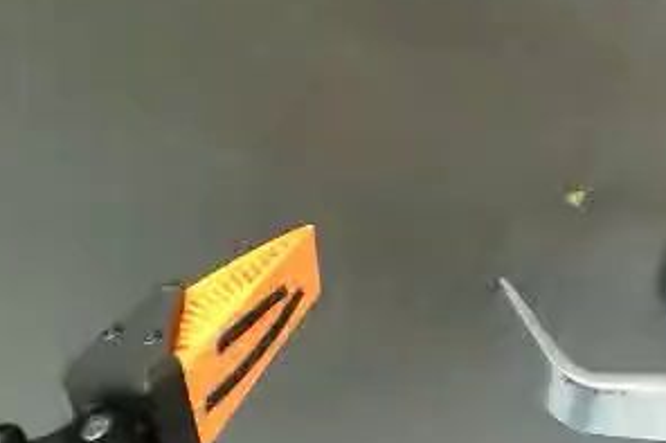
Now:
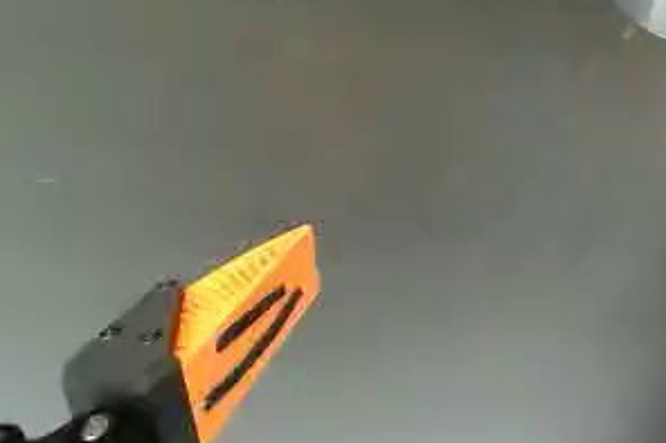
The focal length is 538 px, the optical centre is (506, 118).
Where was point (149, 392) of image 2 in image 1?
on the gripper
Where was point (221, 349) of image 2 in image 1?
on the gripper
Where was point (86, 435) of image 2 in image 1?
on the gripper
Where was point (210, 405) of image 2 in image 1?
on the gripper
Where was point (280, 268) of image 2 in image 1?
on the gripper
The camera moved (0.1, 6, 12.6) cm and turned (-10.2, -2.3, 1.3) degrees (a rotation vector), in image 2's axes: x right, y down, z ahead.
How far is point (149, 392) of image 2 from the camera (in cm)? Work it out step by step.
Match in image 1: it moves with the camera, so can't triangulate
Estimated depth: about 10.9 cm
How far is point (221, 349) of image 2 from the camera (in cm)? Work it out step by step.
Match in image 1: it moves with the camera, so can't triangulate
Estimated depth: about 13.3 cm
